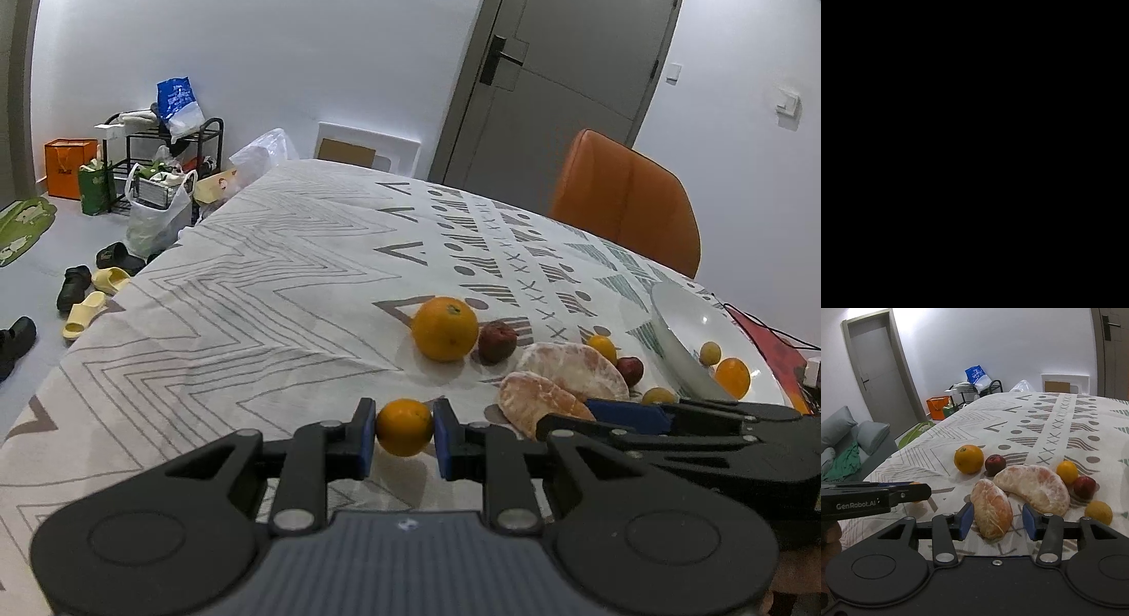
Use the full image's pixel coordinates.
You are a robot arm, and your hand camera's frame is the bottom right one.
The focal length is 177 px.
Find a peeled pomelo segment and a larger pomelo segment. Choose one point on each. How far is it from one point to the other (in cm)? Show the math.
Peeled pomelo segment: at (992, 509), depth ≈ 13.0 cm
Larger pomelo segment: at (1033, 488), depth ≈ 17.5 cm
Gap across the image ≈ 4.2 cm
Depth gap = 17.5 − 13.0 = 4.5 cm
Distance = √(gap across the image² + depth gap²) = √(4.2² + 4.5²) = 6.2 cm
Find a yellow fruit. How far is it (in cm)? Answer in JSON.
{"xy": [1099, 512], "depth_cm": 12.8}
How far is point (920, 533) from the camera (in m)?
0.08
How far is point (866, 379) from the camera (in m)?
1.69
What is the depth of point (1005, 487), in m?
0.19
